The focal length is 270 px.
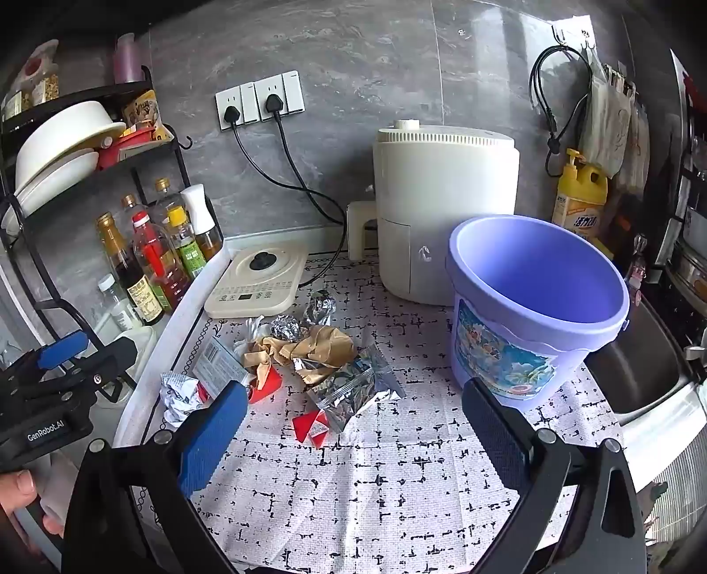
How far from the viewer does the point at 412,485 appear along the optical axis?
21.9 centimetres

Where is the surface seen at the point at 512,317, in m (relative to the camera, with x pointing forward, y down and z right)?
(0.164, 0.010, 0.109)

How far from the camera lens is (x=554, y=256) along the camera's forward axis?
264 millimetres

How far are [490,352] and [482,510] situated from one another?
0.161 metres

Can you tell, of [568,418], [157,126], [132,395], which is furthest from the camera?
[157,126]

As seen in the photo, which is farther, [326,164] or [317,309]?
[326,164]

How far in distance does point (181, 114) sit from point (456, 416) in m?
0.728

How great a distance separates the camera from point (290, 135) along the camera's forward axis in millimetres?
444

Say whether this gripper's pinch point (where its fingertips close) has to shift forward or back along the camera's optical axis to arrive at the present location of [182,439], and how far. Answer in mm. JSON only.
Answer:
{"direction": "back", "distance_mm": 64}

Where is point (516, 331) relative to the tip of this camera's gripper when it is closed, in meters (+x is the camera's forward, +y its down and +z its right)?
(0.036, -0.017, 0.113)

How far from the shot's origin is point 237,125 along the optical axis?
417 millimetres

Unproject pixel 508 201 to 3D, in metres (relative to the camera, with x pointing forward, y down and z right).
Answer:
(0.289, -0.130, 0.198)

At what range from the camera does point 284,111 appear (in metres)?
0.402

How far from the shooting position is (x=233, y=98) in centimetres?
37.8

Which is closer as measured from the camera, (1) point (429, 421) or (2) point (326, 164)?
(1) point (429, 421)

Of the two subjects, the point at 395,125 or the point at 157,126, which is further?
the point at 157,126

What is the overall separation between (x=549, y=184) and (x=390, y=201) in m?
0.441

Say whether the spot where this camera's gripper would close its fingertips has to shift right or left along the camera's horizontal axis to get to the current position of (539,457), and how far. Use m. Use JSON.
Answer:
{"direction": "right", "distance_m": 0.054}

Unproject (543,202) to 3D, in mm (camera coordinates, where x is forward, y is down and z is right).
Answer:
(485, -235, 442)

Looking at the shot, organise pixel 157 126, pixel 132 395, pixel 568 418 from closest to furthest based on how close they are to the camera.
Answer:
pixel 568 418, pixel 132 395, pixel 157 126

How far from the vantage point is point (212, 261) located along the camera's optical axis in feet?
1.747

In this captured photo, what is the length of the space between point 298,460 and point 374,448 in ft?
0.274

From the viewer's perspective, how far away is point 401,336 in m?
0.375

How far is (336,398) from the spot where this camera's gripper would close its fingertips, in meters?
0.175

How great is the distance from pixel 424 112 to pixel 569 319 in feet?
1.398

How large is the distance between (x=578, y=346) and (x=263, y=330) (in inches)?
14.75

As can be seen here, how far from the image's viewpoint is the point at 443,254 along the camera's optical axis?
0.341 meters
